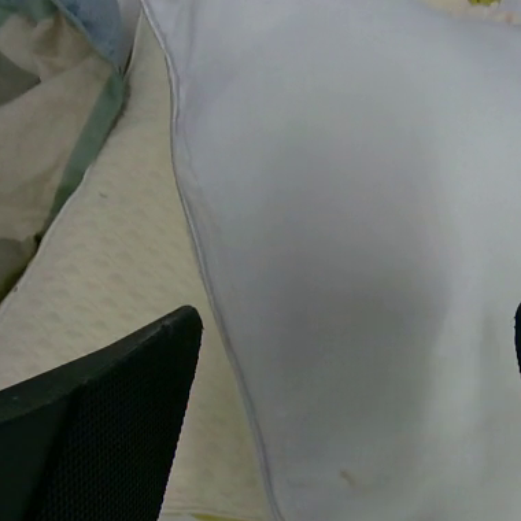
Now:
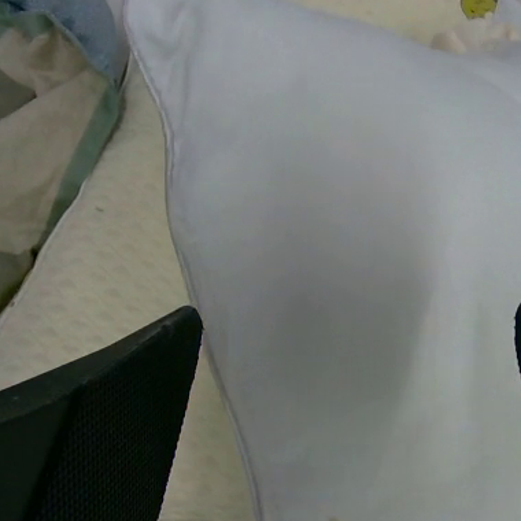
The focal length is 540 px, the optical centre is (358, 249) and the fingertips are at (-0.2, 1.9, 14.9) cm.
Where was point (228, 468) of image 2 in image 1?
[232, 455]
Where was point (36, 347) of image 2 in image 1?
[39, 332]
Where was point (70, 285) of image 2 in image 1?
[74, 271]
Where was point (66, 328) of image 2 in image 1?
[70, 313]
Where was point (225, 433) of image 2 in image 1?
[229, 420]
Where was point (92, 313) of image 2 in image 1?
[95, 298]
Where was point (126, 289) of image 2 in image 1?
[130, 275]
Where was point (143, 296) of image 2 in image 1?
[147, 283]
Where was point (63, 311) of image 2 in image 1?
[67, 297]
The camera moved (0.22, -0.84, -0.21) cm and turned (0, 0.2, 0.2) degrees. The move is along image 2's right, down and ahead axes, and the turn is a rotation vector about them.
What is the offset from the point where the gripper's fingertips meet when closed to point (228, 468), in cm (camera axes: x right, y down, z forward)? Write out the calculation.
Same point in image 1: (232, 455)
Lens distortion: small
Corrected for the turn = (232, 455) rotated by (0, -0.2, -0.2) degrees = (231, 456)
Parallax in y = 456 - 468 = -12 px
Pixels from centre = 456 - 249 = 207 px
Depth = (focal length · move down - pixels from centre · move ahead) / parallax = (540 · (-0.84) - 207 · (-0.21)) / (-12) = (-453.6 - (-43.47)) / (-12) = -410.13 / (-12) = 34.2 cm
Right of the camera ≈ -8.4 cm
Down from the camera ≈ 14.0 cm
Offset = (right, down, depth) - fingertips = (-8.4, 14.0, 34.2) - (-0.2, 1.9, 14.9) = (-8.2, 12.1, 19.3) cm
Would closing now pinch that exact spot? no
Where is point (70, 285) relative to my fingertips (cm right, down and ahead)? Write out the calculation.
Same point in image 1: (74, 271)
Lens distortion: small
Corrected for the turn = (74, 271) rotated by (0, -0.2, -0.2) degrees = (72, 272)
Parallax in y = 272 - 285 = -13 px
Pixels from centre = 272 - 249 = 23 px
Depth = (focal length · move down - pixels from centre · move ahead) / parallax = (540 · (-0.84) - 23 · (-0.21)) / (-13) = (-453.6 - (-4.83)) / (-13) = -448.77 / (-13) = 34.5 cm
Right of the camera ≈ -18.6 cm
Down from the camera ≈ 2.4 cm
Offset = (right, down, depth) - fingertips = (-18.6, 2.4, 34.5) - (-0.2, 1.9, 14.9) = (-18.4, 0.5, 19.6) cm
Would closing now pinch that exact spot? no
